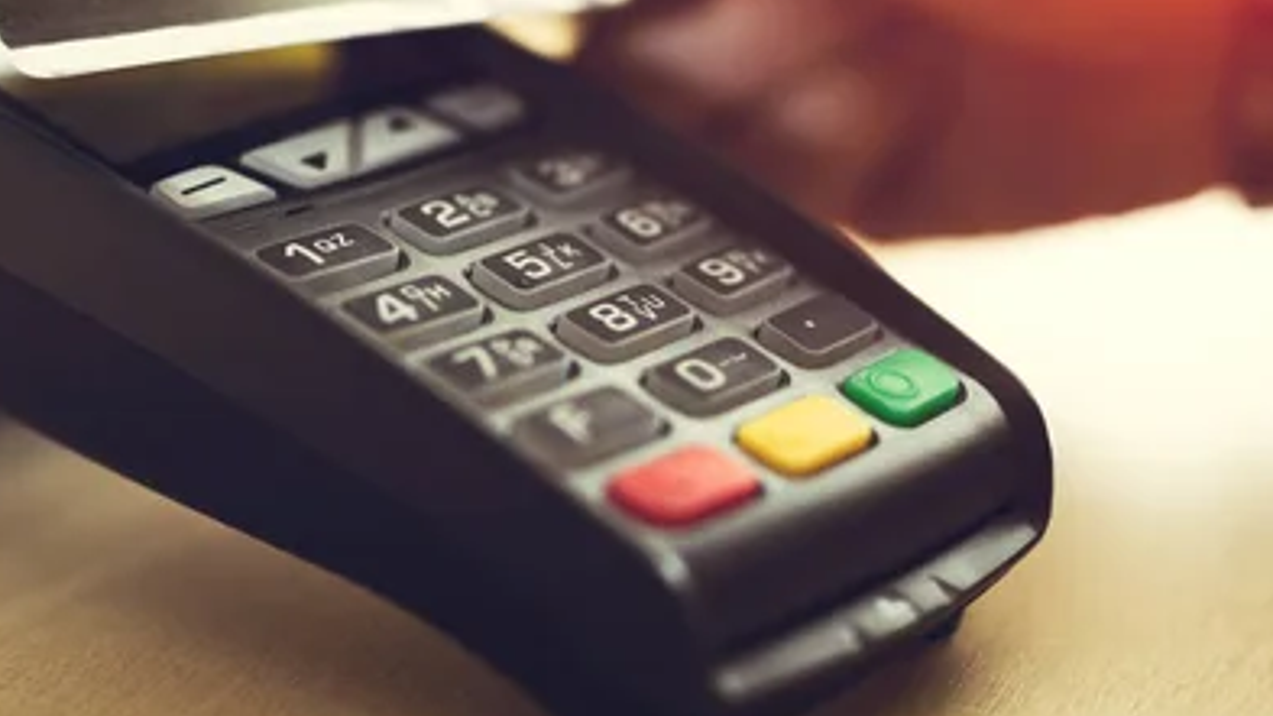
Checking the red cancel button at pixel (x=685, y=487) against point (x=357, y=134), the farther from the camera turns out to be point (x=357, y=134).
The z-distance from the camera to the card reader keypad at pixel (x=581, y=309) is 40 cm.
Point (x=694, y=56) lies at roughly 52 cm from the camera.
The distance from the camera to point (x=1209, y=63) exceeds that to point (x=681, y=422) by 13 cm.
